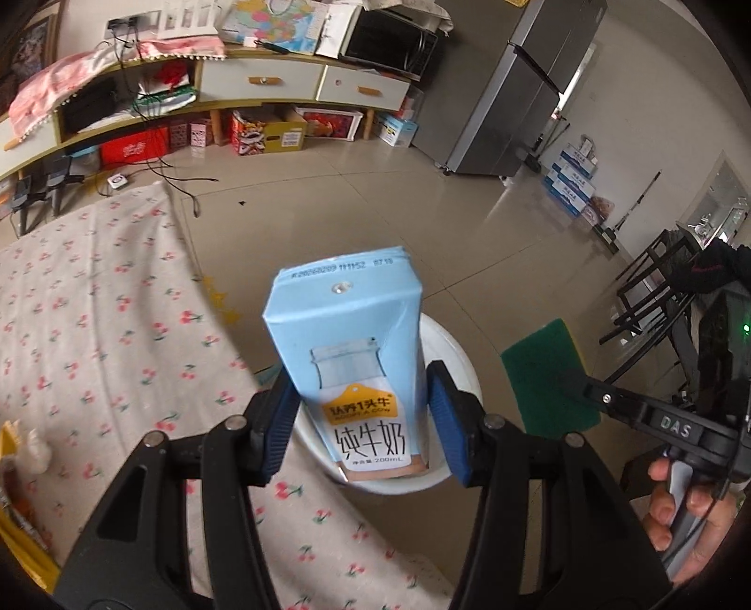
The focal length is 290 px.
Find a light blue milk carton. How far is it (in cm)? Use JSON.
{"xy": [342, 318], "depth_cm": 8.1}
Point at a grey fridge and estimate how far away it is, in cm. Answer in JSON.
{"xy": [504, 66], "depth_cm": 88.5}
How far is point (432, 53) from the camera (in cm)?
107.3
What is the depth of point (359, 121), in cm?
126.0
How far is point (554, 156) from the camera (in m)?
2.48
